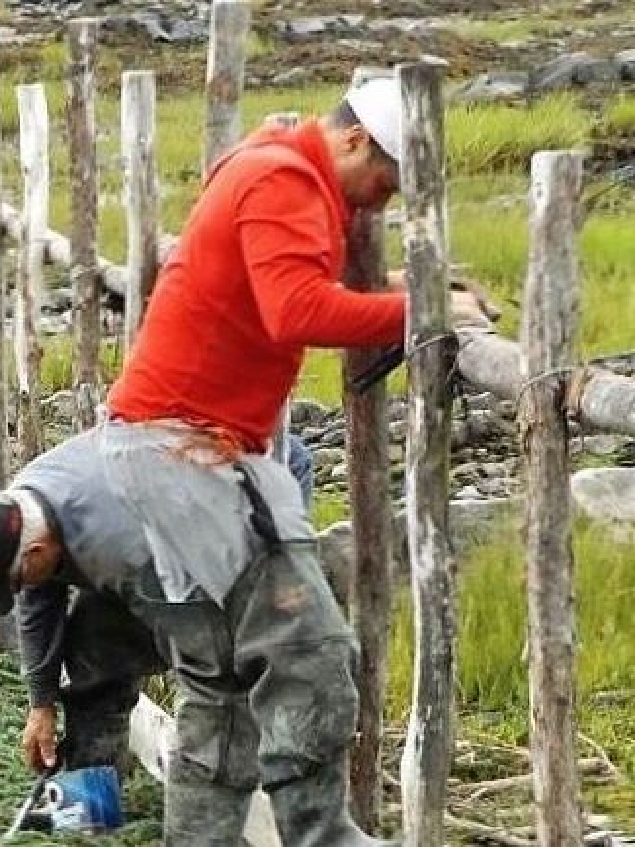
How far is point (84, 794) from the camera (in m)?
8.69
